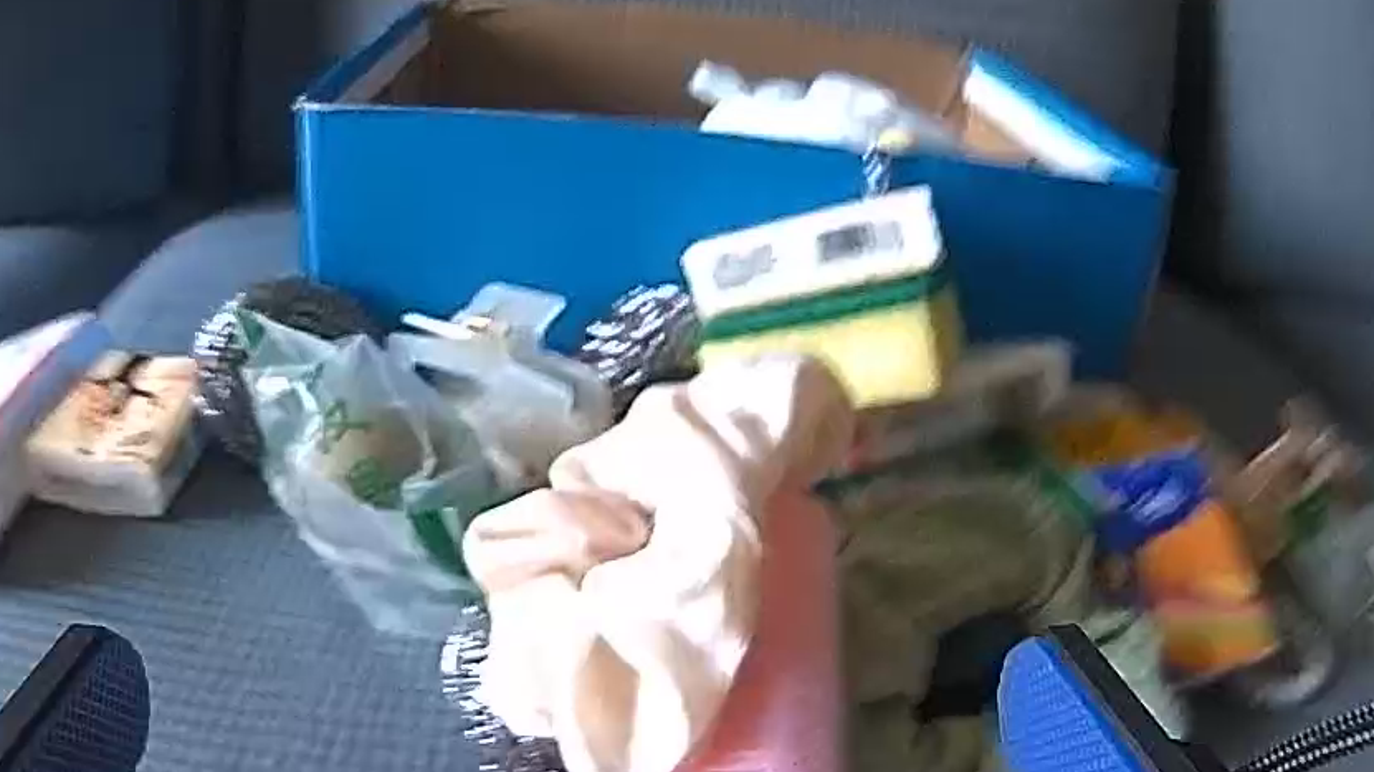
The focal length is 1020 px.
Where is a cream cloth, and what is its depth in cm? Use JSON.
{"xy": [670, 549], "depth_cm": 19.3}
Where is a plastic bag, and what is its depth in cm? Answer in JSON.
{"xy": [405, 450], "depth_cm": 27.0}
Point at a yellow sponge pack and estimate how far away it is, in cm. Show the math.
Position in the image: (835, 301)
Edges: (702, 337), (955, 286)
Apparent size = √((955 − 702)² + (337 − 286)²) = 258 px
Physical size ≈ 7.3 cm
Depth = focal length × physical size / apparent size = 1020 × 7.3 / 258 = 28.9 cm
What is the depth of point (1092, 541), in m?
0.254
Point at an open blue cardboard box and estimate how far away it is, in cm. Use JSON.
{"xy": [587, 219], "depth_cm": 35.5}
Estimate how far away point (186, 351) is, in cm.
43.1
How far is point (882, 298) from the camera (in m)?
0.270
